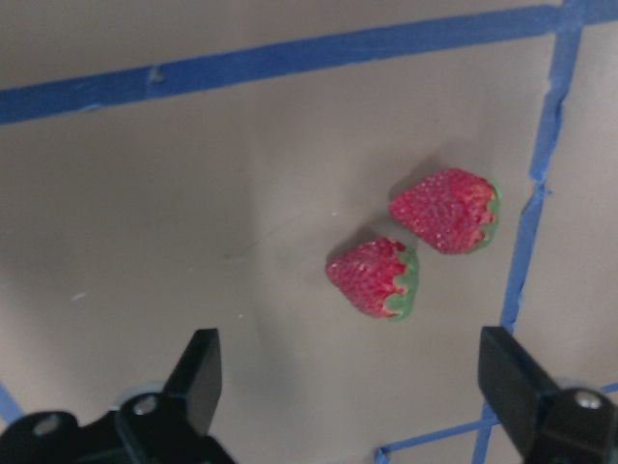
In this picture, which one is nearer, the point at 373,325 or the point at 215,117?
the point at 215,117

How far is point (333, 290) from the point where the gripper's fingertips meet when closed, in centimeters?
3.9

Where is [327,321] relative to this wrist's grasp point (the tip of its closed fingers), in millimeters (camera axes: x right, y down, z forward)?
(-6, 3, 46)

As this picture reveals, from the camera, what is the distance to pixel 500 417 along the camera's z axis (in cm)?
12.8

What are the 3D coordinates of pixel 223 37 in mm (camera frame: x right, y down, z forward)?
(-27, -57, 133)

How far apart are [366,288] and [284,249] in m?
0.036

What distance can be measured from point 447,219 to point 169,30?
10.7 cm

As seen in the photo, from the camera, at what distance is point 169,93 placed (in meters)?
0.138

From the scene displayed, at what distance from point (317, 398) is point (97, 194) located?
5.89 inches

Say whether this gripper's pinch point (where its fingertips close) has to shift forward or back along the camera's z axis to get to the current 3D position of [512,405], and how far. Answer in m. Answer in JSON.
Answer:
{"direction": "back", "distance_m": 0.039}

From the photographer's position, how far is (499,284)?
21.6 centimetres

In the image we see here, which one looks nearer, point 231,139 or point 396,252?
point 231,139

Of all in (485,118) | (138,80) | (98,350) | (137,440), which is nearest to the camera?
(137,440)

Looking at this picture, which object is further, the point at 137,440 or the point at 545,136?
the point at 545,136

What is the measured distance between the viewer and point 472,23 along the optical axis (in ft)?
0.478

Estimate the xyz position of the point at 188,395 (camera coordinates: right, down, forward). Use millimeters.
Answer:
(-31, 40, 110)

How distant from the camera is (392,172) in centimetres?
17.0

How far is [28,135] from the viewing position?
0.137m

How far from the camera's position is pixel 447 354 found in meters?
0.237

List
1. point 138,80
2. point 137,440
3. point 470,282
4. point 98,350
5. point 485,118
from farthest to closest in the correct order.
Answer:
point 470,282 → point 98,350 → point 485,118 → point 138,80 → point 137,440

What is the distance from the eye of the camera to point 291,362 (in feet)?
0.706

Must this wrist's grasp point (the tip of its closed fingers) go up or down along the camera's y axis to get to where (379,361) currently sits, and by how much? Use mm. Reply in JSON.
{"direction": "down", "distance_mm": 27}

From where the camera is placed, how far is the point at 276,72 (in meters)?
0.141

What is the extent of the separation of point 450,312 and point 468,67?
117 millimetres

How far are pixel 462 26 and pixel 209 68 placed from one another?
0.268 feet

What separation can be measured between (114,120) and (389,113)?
0.294 ft

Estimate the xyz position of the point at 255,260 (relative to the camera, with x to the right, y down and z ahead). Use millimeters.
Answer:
(-24, 12, 179)
